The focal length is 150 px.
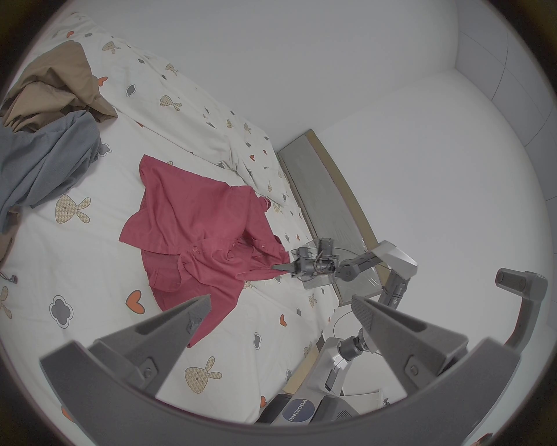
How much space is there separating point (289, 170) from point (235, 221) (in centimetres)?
108.6

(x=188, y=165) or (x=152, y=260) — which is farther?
(x=188, y=165)

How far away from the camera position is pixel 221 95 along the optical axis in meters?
0.728

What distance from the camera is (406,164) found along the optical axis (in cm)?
93.8

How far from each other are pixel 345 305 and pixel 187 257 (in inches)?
40.70

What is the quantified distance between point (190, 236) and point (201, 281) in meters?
0.102

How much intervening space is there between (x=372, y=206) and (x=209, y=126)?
1.181 m

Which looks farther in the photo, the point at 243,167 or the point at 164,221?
the point at 243,167

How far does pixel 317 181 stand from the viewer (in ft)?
3.892

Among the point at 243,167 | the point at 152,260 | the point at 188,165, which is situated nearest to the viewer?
the point at 152,260

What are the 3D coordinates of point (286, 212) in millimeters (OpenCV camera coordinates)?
(50, -67, 935)

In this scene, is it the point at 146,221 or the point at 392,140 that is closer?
the point at 146,221

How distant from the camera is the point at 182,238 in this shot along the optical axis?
30.0cm

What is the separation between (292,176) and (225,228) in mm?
1078

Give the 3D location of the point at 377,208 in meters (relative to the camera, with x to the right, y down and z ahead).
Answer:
(0.771, -0.122, 1.041)

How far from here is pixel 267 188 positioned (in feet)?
2.434

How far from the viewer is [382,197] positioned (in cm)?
103.0

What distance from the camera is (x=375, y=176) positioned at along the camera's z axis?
106.6cm

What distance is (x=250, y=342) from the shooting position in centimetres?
33.1

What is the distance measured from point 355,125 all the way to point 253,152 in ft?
3.523

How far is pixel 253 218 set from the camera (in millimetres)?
455

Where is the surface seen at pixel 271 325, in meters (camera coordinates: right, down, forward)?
(-0.020, 0.322, 0.422)

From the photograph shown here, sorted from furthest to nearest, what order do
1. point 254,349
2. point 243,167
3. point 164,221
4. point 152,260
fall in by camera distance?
point 243,167
point 254,349
point 164,221
point 152,260
